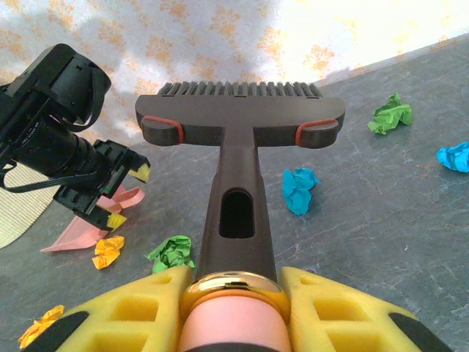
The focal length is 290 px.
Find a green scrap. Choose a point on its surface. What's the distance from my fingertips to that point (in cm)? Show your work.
Where the fingertips would meet: pixel (238, 281), depth ≈ 9.3 cm
Green scrap: pixel (171, 253), depth ≈ 34.0 cm
Forward = object depth − fingertip depth = 34.0 − 9.3 = 24.7 cm
Right of the fingertips ≈ -7.8 cm
Down from the fingertips ≈ 6.0 cm
Total distance = √(forward² + right² + down²) = √(24.7² + (-7.8)² + 6.0²) = 26.6 cm
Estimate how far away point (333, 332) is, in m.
0.062
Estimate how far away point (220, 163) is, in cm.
13.3
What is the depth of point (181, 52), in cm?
56.3
